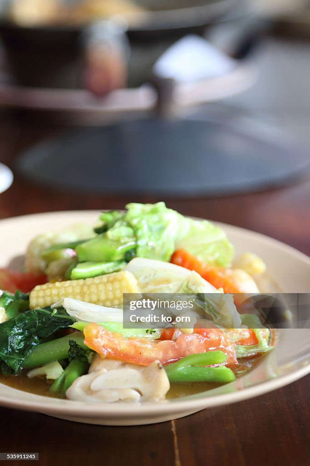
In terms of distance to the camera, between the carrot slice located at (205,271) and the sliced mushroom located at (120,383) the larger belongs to the carrot slice.
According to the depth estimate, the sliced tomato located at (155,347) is 18.7 inches from the camera.
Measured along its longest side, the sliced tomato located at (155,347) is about 3.1 inches.
